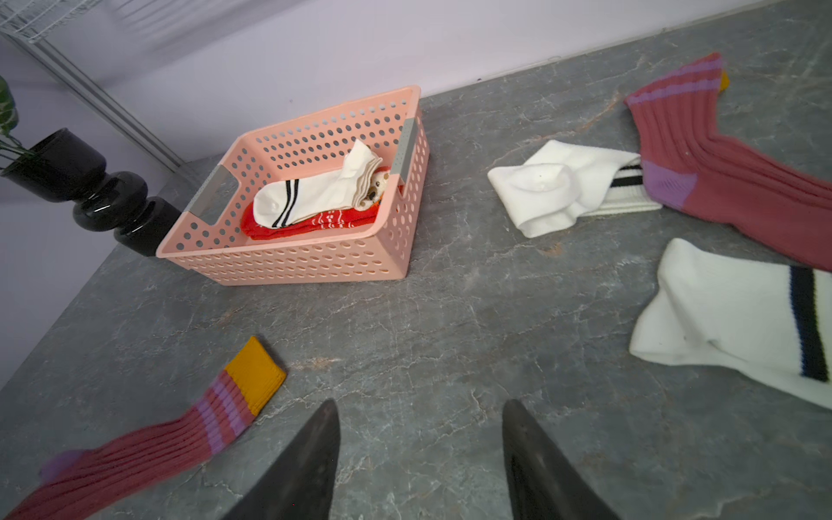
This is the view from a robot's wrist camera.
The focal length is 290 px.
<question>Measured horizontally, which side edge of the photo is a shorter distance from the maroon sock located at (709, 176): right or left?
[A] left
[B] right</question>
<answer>B</answer>
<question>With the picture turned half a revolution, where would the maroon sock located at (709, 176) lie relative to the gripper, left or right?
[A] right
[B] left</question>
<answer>B</answer>
